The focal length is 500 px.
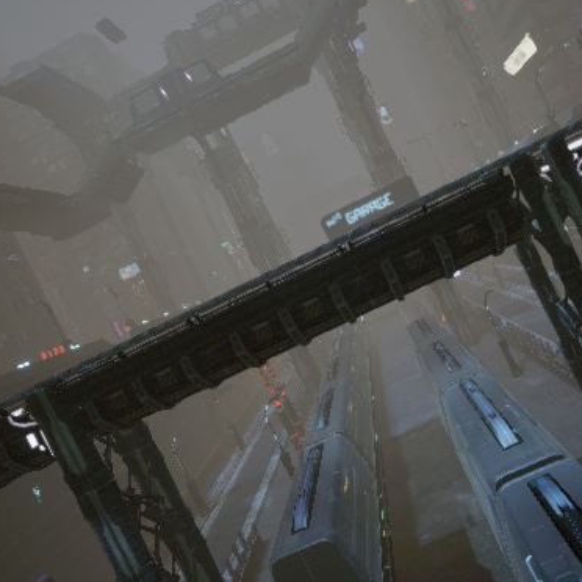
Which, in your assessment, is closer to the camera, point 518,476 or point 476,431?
point 518,476

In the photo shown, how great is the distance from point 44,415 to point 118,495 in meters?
2.80

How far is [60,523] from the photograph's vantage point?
1164 inches

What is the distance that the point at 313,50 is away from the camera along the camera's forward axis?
46.5m

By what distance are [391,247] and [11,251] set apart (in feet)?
167

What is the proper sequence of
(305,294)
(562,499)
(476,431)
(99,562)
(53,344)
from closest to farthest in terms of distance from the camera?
1. (562,499)
2. (305,294)
3. (476,431)
4. (99,562)
5. (53,344)

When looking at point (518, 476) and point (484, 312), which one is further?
point (484, 312)

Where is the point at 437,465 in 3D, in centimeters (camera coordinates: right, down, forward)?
(822, 967, 2739)

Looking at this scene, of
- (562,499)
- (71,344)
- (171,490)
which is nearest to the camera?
(562,499)

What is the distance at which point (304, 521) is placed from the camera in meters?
15.3

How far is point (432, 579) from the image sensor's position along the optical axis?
756 inches

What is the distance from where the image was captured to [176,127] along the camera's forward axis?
1881 inches

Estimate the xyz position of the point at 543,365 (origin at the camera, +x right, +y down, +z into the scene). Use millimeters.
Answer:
(15637, 4563, 29698)

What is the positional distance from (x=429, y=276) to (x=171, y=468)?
36.5 meters

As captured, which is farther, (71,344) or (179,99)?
(179,99)

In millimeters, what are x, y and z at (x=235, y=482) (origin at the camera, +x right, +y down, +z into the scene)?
(-3910, 14092, 37658)

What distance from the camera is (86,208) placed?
48.8 metres

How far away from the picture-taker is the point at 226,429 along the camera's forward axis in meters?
55.8

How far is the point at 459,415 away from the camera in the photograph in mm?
19104

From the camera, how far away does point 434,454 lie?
94.4 ft

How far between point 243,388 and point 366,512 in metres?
46.4

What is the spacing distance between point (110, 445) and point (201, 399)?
127 feet

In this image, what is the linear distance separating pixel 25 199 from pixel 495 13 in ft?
199
